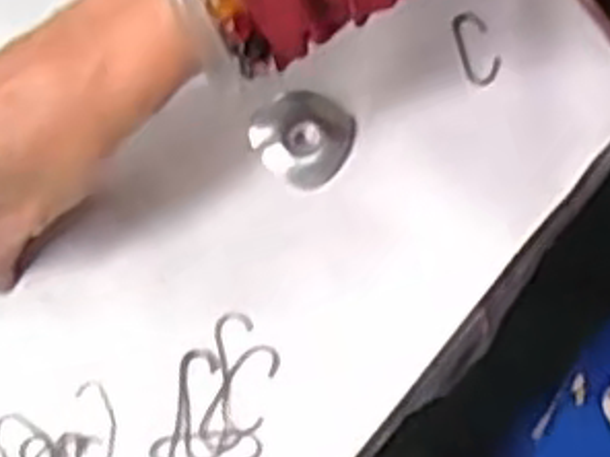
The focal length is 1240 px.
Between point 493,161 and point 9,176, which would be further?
point 493,161

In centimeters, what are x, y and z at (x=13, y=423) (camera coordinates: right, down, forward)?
(-10.6, 7.1, 45.7)

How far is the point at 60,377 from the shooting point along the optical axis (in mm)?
463

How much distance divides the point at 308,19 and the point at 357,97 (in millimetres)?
93

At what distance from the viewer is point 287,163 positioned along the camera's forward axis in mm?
488

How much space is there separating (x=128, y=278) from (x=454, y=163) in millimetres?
134

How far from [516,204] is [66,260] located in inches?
6.90

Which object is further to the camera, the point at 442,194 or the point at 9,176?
the point at 442,194

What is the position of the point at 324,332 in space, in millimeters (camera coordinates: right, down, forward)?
(7, 38, 459)

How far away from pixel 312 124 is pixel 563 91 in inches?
3.97

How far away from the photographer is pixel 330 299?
46.5 centimetres

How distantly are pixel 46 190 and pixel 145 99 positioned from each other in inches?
1.90

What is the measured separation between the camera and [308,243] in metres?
0.475

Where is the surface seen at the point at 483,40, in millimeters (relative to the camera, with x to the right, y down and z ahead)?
(73, -77, 501)

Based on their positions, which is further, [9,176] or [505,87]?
[505,87]

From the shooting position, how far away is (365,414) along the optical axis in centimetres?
44.3

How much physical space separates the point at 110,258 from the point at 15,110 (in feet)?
0.304

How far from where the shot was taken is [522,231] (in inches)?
18.18

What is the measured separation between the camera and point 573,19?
0.495 m

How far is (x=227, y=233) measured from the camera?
0.484m

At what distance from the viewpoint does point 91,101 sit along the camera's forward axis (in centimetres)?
40.7
